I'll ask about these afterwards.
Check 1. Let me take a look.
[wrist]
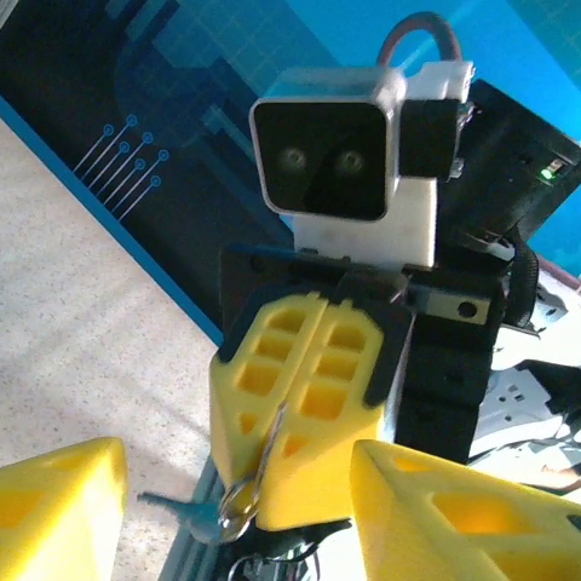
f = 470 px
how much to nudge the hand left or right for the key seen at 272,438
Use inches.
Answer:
right: 0.3
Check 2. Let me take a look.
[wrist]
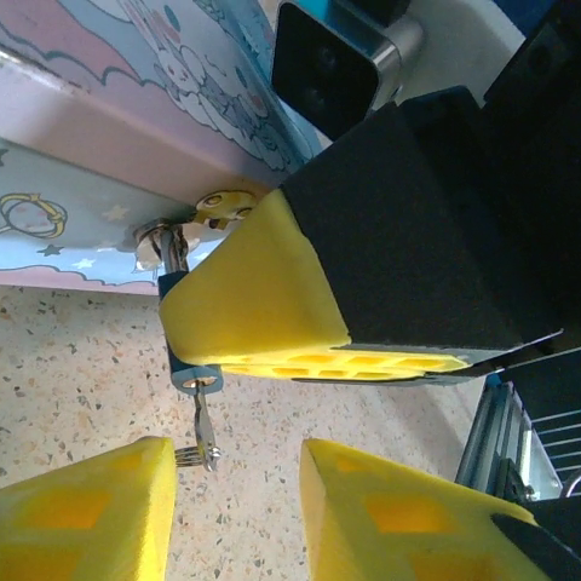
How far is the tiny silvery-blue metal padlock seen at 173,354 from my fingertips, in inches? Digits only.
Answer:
1.1
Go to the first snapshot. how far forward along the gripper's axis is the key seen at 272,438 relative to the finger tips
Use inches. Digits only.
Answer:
0.8
